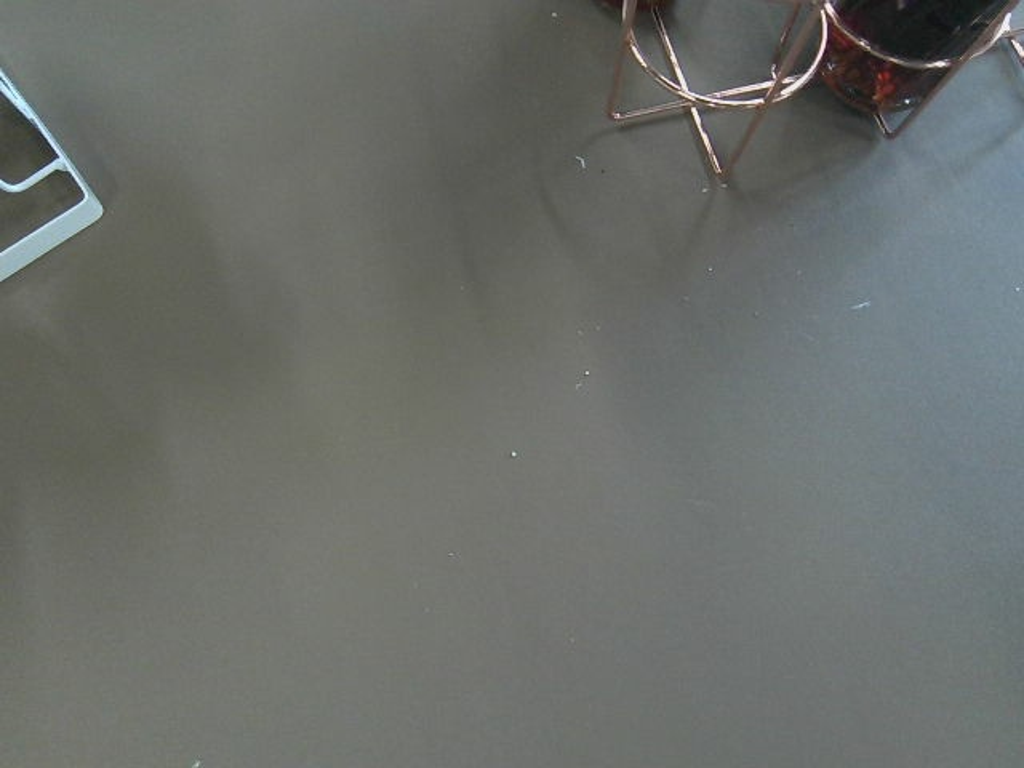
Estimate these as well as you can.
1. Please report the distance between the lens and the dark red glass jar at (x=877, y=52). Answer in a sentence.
Relative to the camera, the dark red glass jar at (x=877, y=52) sits at a depth of 31.4 cm.
